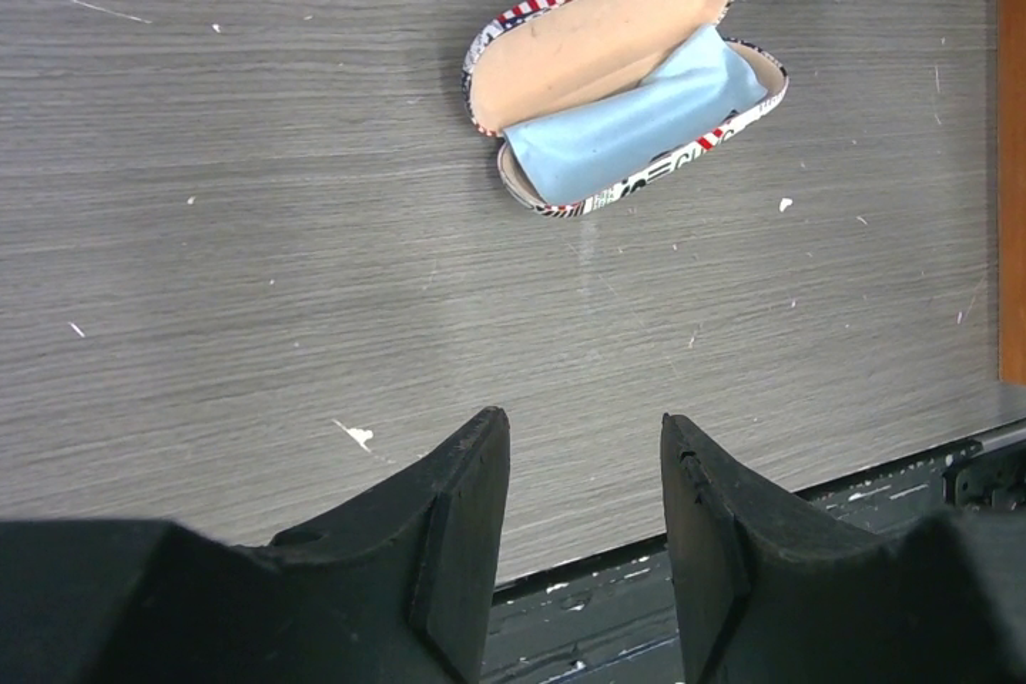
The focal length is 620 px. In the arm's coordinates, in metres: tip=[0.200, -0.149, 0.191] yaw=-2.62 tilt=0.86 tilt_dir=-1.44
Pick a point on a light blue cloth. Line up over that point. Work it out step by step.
Light blue cloth: at (586, 146)
Where the gripper would land: (444, 349)
Gap right in the image ≈ 0.067 m
Gap up in the image ≈ 0.100 m
Image right, in the arm's axes = (cos(yaw), sin(yaw)) = (cos(-2.62), sin(-2.62)) = (-0.867, -0.498)
Image up, in the arm's axes = (-sin(yaw), cos(yaw)) = (0.498, -0.867)
Move = gap right × image right + gap up × image up = 0.067 × (-0.867, -0.498) + 0.100 × (0.498, -0.867) = (-0.008, -0.120) m
New position = tip + move = (0.200, -0.149) + (-0.008, -0.120) = (0.192, -0.269) m
Length of the move = √((-0.008)² + (-0.120)²) = 0.120 m
Lined up before the move (within 0.02 m)? 0.120 ≥ 0.02, so no
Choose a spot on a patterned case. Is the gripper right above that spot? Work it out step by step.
Patterned case: at (670, 160)
Where the gripper would land: (444, 349)
Gap right in the image ≈ 0.097 m
Gap up in the image ≈ 0.091 m
Image right, in the arm's axes = (cos(yaw), sin(yaw)) = (cos(-2.62), sin(-2.62)) = (-0.867, -0.498)
Image up, in the arm's axes = (-sin(yaw), cos(yaw)) = (0.498, -0.867)
Move = gap right × image right + gap up × image up = 0.097 × (-0.867, -0.498) + 0.091 × (0.498, -0.867) = (-0.039, -0.127) m
New position = tip + move = (0.200, -0.149) + (-0.039, -0.127) = (0.161, -0.276) m
Length of the move = √((-0.039)² + (-0.127)²) = 0.133 m
Lined up (within 0.02 m)? 0.133 ≥ 0.02, so no
